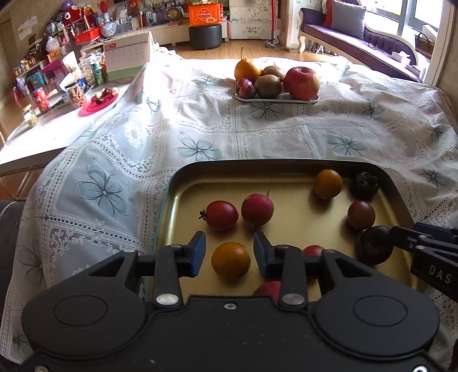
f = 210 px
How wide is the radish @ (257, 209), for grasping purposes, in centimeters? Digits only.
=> 3.7
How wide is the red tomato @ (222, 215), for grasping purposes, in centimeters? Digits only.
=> 3.8
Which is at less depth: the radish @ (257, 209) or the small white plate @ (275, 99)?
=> radish
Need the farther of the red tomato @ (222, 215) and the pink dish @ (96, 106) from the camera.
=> pink dish
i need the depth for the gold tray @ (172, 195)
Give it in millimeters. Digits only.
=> 270
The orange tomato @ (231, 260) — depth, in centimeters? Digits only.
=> 19.5
